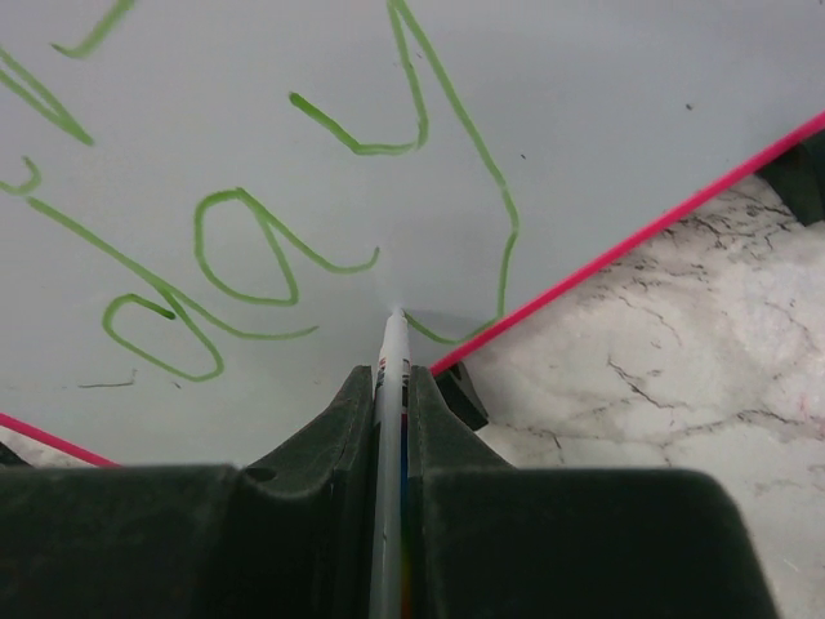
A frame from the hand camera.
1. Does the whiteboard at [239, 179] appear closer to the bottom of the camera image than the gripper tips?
No.
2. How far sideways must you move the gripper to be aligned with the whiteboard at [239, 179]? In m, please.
I'd say 0.048 m to the left.
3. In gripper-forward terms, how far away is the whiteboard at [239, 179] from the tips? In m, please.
0.050 m forward.
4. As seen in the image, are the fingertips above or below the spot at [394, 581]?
The fingertips appear above the spot at [394, 581] in the image.
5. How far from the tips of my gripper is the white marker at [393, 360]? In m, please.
Estimated at 0.006 m.
